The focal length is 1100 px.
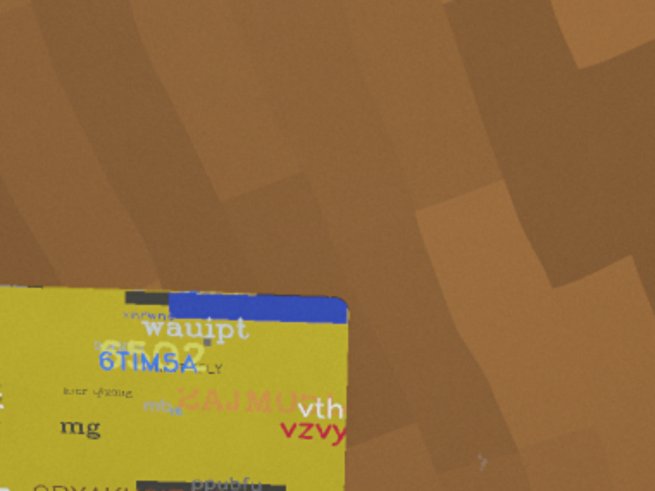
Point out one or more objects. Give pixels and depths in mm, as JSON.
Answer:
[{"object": "card", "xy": [143, 397], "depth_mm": 239}]

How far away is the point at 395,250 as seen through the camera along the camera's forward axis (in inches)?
8.78

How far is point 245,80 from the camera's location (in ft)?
0.690

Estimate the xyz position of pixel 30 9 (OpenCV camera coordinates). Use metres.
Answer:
(-0.055, -0.044, 0.207)

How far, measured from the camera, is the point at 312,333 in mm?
230

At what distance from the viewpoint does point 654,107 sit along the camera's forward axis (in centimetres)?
20.8

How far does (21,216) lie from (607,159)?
11.7 centimetres

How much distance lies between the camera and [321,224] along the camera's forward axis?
0.727 ft

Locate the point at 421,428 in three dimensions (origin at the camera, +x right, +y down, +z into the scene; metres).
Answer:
(0.020, 0.040, 0.240)

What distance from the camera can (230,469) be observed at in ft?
0.804

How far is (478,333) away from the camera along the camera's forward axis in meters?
0.230

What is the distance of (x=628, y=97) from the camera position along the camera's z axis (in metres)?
0.208

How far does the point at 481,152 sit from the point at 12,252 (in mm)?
96
